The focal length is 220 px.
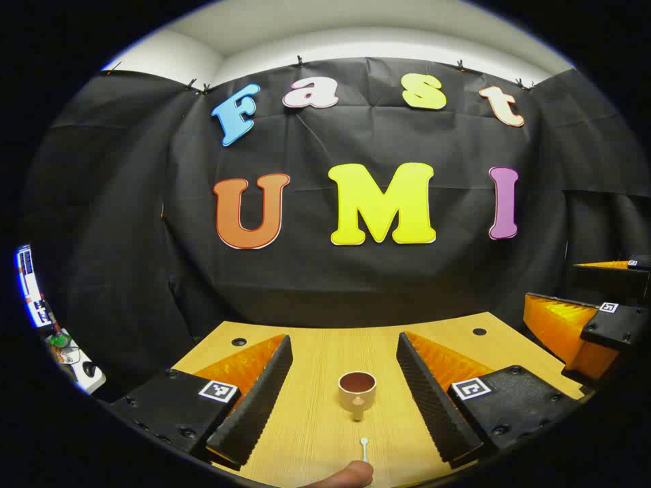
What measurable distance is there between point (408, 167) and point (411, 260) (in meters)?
0.33

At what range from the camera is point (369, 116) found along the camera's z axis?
1.965 ft

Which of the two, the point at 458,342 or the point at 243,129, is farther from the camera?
the point at 243,129

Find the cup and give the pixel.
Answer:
(357, 391)

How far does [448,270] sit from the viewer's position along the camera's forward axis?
610mm

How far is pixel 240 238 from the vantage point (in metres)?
0.66

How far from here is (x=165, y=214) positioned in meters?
0.66

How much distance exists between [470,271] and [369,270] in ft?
1.17

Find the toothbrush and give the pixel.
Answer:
(364, 443)

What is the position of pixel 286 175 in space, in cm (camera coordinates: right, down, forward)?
(-12.6, -24.2, 64.4)

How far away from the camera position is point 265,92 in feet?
2.09

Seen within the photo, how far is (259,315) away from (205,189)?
0.52 m

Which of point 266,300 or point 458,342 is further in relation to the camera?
point 266,300

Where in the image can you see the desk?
(322, 420)

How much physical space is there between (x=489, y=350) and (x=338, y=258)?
541 mm

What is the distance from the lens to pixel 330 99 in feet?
1.97

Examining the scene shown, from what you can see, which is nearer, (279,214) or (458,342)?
(458,342)

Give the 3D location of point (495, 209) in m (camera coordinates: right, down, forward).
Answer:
(0.588, -0.143, 0.579)

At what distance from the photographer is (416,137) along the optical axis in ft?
1.94

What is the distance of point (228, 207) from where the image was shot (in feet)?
2.17
